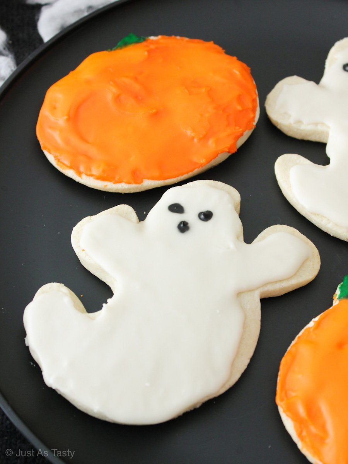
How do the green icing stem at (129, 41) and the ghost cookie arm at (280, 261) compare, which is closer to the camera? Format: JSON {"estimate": "ghost cookie arm"}
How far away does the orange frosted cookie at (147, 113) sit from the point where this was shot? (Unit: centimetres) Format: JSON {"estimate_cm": 26.7}
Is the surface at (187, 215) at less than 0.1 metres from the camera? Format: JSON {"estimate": false}
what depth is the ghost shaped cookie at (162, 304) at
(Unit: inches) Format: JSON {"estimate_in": 9.3}
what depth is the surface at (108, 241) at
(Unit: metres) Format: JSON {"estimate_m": 0.247}
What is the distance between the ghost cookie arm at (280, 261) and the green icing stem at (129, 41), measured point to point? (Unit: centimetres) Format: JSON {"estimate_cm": 10.0}
